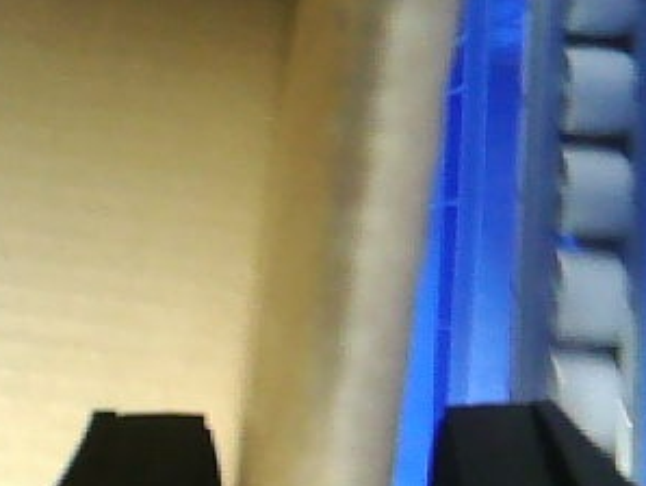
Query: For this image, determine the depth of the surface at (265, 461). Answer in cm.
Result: 8.9 cm
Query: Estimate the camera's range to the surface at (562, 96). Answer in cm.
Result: 36.4 cm
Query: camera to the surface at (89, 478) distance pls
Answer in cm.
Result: 9.9 cm
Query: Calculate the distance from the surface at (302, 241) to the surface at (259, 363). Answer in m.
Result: 0.025 m
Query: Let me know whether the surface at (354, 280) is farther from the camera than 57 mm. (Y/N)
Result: Y
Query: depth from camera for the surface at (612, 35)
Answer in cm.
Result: 36.8 cm
